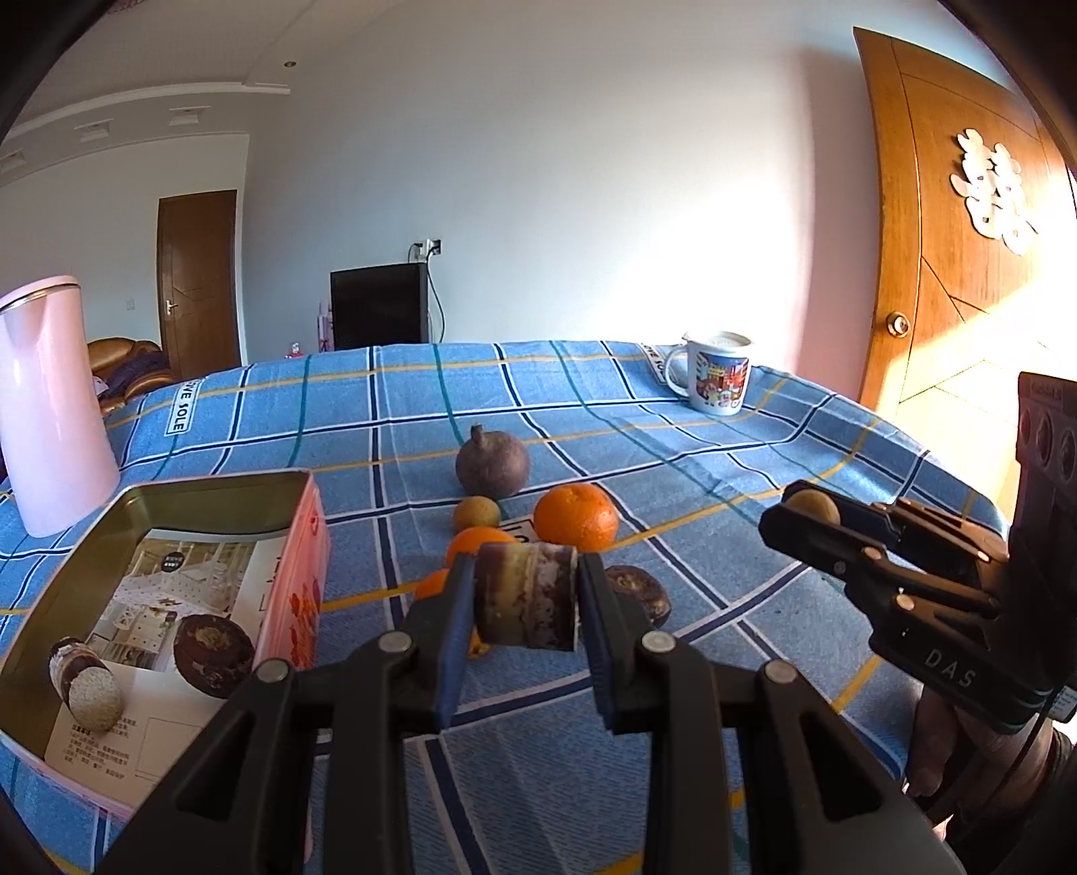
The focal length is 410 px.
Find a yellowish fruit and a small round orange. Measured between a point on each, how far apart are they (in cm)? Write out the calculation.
Yellowish fruit: pixel (472, 511), depth ≈ 23.5 cm
Small round orange: pixel (573, 515), depth ≈ 21.7 cm
Gap across the image ≈ 5.6 cm
Depth gap = 23.5 − 21.7 = 1.8 cm
Total distance = √(gap across the image² + depth gap²) = √(5.6² + 1.8²) = 5.9 cm
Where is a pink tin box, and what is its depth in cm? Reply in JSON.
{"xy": [274, 499], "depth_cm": 21.1}
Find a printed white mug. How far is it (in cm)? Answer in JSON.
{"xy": [719, 363], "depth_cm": 45.2}
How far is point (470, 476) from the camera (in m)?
0.267
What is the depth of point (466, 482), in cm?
27.1
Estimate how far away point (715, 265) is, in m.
1.029
